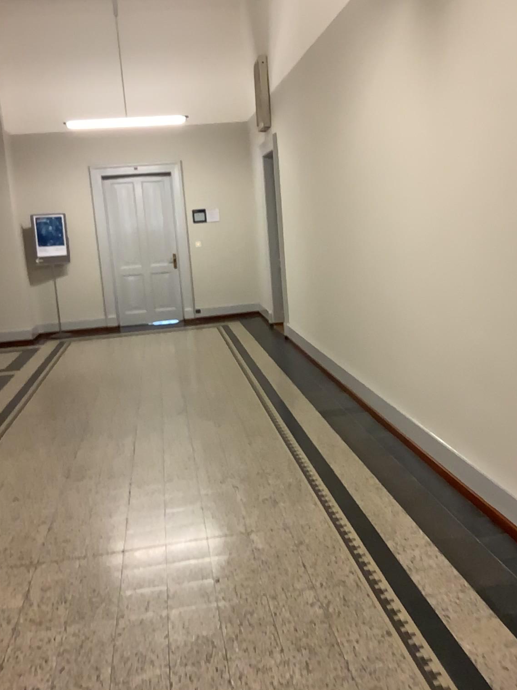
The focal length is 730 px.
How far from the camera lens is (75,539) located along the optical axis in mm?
3678

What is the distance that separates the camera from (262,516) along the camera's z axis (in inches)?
149

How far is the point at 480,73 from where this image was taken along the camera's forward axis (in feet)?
10.5

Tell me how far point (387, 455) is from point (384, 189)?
5.65 feet

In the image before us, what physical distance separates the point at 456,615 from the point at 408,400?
81.6 inches

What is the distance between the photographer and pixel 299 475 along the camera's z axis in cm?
432

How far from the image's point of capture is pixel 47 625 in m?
2.91

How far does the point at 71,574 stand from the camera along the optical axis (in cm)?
332

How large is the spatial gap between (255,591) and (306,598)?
0.73 feet

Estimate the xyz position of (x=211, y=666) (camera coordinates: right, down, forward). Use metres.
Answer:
(-0.16, 1.11, 2.57)

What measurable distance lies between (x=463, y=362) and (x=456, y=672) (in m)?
1.71

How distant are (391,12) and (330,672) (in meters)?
3.60

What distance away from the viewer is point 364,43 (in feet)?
15.8

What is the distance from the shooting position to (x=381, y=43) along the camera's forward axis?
14.7 ft

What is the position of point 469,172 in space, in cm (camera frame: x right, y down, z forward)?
(101, -82, 343)

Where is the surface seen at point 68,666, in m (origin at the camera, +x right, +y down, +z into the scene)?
(-0.67, 1.13, 2.63)

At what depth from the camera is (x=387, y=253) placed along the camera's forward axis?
4817 mm
